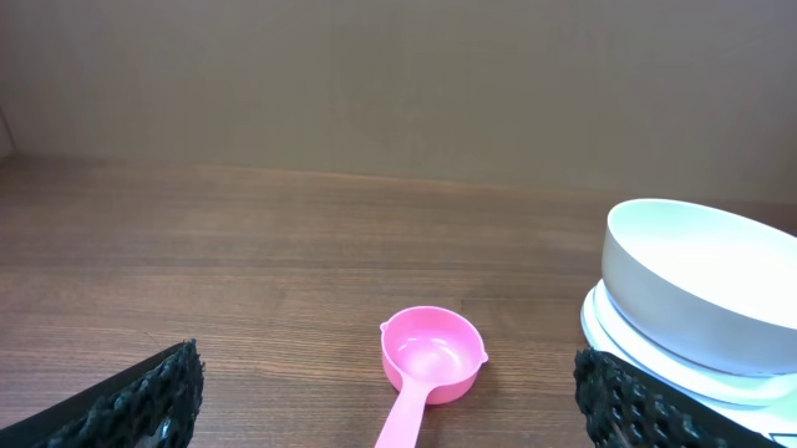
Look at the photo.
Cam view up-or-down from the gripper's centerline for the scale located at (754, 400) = Down.
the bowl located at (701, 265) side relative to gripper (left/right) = Right.
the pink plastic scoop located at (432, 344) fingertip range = 23.5 centimeters.
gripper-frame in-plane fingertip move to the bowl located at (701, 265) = Right: 27.8 centimeters, down: 12.2 centimeters.
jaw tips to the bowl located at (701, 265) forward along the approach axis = 24.3 centimeters.
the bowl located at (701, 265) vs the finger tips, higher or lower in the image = Higher.
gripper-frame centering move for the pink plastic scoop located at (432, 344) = Right: 2.7 centimeters, down: 15.4 centimeters.
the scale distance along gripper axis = 11.9 centimeters.
